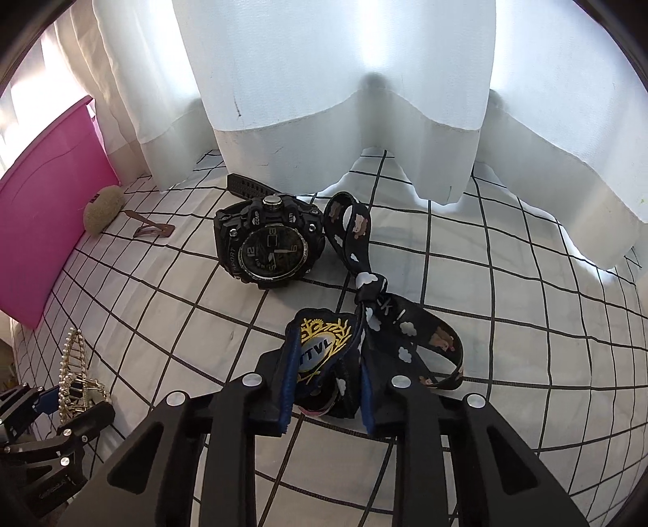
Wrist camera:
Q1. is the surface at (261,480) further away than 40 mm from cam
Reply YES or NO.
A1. YES.

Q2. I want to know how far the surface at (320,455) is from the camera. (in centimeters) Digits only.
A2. 9.7

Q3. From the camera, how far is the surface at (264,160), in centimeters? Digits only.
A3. 16.5

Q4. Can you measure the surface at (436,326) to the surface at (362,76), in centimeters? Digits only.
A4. 20.5

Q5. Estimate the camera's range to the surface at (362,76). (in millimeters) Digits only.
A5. 163

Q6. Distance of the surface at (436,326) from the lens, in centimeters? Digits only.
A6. 10.8

